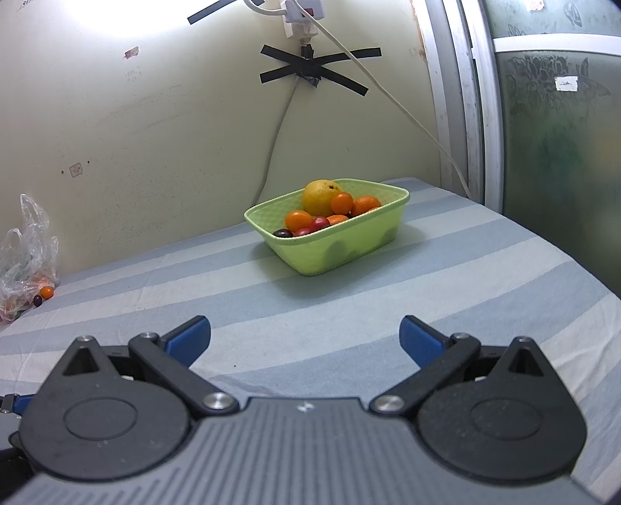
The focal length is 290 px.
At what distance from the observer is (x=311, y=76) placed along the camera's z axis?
0.462 metres

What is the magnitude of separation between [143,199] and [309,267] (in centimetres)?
40.8

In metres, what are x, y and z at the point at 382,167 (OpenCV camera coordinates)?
(0.164, -0.170, 0.566)

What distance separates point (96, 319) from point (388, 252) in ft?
1.328

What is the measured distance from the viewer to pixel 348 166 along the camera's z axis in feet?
1.820

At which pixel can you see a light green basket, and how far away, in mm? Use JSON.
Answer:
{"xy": [349, 241], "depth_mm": 303}

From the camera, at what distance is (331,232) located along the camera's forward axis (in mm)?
281

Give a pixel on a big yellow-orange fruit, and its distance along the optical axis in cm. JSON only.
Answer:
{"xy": [320, 196], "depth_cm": 38.9}

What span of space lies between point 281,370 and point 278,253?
6.07 inches

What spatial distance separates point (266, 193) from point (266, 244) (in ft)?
0.547

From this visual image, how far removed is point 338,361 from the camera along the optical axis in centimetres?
20.5

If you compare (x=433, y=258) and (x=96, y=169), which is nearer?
(x=433, y=258)

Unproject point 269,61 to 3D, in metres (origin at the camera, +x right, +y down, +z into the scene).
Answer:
(-0.060, -0.341, 0.445)

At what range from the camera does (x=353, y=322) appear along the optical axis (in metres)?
0.239

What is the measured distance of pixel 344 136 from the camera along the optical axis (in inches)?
20.79

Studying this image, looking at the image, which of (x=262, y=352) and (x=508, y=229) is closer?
(x=262, y=352)

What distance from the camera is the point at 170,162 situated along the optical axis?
19.54 inches

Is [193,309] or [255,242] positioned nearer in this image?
[193,309]

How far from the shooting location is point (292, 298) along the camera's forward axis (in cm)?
28.9

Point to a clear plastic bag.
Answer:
(23,264)

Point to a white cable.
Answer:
(363, 68)
